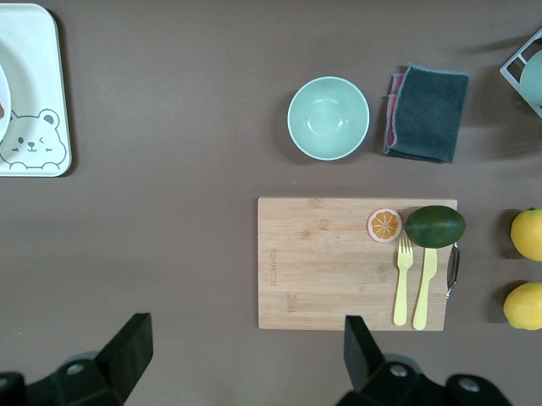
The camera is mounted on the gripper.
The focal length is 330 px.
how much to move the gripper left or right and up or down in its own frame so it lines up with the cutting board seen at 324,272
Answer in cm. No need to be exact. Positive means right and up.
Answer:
10, -10
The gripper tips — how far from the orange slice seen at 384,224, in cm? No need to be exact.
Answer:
43
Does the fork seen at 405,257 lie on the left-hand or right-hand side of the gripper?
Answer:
right
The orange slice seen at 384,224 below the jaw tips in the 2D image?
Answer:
no
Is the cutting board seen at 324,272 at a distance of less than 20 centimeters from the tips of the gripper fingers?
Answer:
no
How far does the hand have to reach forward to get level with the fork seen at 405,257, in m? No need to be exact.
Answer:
0.37
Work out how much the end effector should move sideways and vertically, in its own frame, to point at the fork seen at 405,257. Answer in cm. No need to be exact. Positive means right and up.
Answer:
24, -7
